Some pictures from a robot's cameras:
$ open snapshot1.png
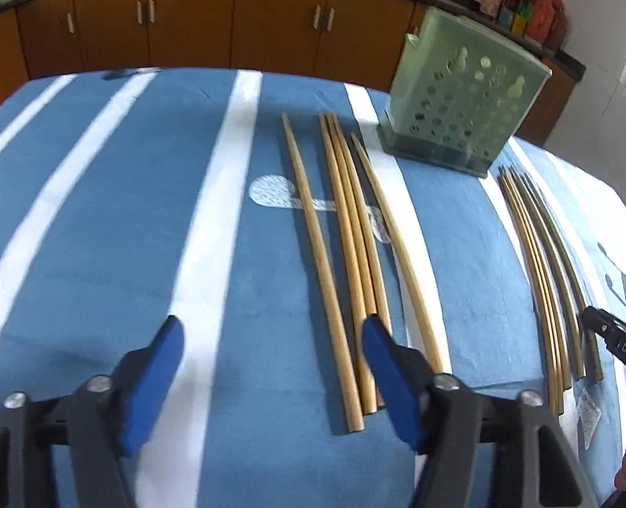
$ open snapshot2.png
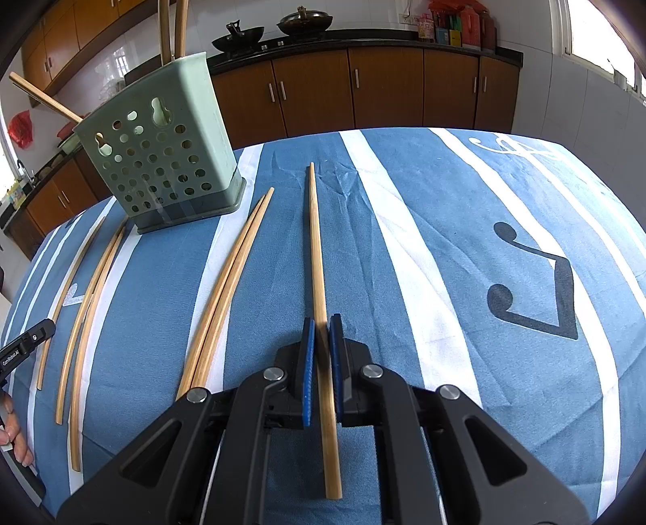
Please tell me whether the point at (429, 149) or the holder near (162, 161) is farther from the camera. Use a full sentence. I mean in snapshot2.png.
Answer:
Comparing how far the point at (429, 149) and the holder near (162, 161) are from the camera, the farther is the point at (429, 149).
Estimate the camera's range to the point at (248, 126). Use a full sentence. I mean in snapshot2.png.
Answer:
Seen from the camera, the point at (248, 126) lies at a depth of 1.183 m.
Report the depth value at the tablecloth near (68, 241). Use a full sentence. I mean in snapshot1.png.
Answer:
Measured from the camera, the tablecloth near (68, 241) is 0.160 m away.
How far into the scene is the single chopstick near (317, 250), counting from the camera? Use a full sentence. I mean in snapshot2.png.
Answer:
The photo places the single chopstick near (317, 250) at a depth of 0.165 m.
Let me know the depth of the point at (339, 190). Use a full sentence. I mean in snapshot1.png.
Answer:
Looking through the camera, the point at (339, 190) is about 0.231 m away.
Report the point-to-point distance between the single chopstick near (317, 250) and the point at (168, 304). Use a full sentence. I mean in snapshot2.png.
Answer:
From the single chopstick near (317, 250) to the point at (168, 304) it is 0.116 m.
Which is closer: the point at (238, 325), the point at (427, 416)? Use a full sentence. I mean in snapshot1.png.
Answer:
Of the point at (238, 325) and the point at (427, 416), the shallower in depth is the point at (427, 416).
